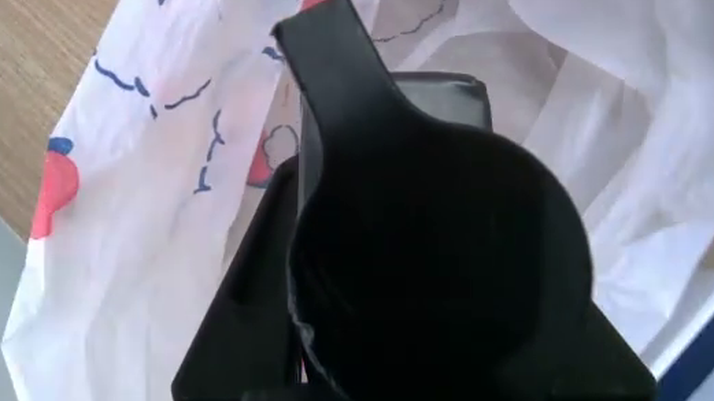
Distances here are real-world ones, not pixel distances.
- straight-line distance point (695, 88) to point (221, 121): 178 mm.
- straight-line distance point (158, 387) to point (143, 249): 53 mm.
- straight-line distance point (665, 279) to point (58, 156): 182 mm.
- depth reading for point (158, 387): 166 mm.
